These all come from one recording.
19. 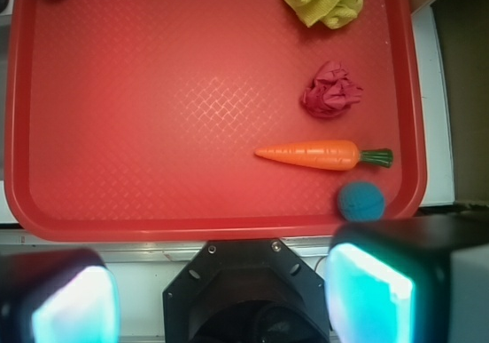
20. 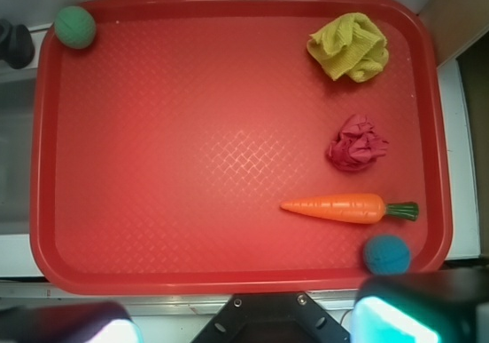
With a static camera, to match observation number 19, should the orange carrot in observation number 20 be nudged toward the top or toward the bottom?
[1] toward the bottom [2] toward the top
[2]
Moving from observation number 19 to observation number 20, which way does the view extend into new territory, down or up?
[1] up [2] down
[1]
